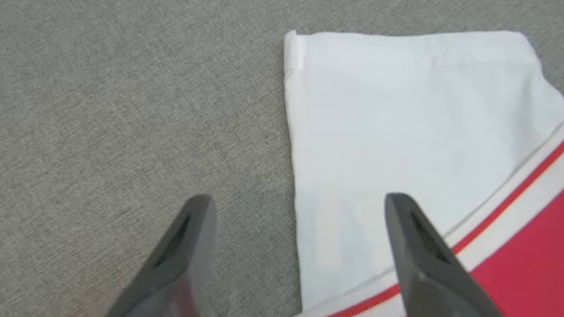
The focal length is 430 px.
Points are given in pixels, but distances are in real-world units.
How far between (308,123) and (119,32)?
9.8 cm

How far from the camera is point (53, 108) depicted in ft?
0.614

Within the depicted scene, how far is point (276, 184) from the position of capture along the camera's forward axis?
177 mm

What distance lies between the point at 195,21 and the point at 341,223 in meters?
0.115

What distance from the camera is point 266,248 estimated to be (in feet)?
0.557

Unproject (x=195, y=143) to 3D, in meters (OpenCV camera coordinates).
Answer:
(-0.036, -0.006, 0.182)

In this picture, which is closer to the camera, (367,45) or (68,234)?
(68,234)

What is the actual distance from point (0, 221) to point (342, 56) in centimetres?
15.4

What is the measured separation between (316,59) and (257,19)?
3.7cm

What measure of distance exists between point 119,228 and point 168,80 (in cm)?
6.6

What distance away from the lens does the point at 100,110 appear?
18.6cm

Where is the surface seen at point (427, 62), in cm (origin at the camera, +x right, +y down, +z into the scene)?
(6.6, -4.3, 18.9)

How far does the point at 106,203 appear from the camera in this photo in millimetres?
174

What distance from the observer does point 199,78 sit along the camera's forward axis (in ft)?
0.627

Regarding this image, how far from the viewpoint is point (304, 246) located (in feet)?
0.547

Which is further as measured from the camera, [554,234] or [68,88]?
[68,88]

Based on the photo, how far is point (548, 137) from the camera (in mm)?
180

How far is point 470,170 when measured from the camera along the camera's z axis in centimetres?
17.7

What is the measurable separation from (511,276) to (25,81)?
0.720 ft

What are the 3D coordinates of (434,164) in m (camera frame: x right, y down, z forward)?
(0.064, 0.003, 0.177)
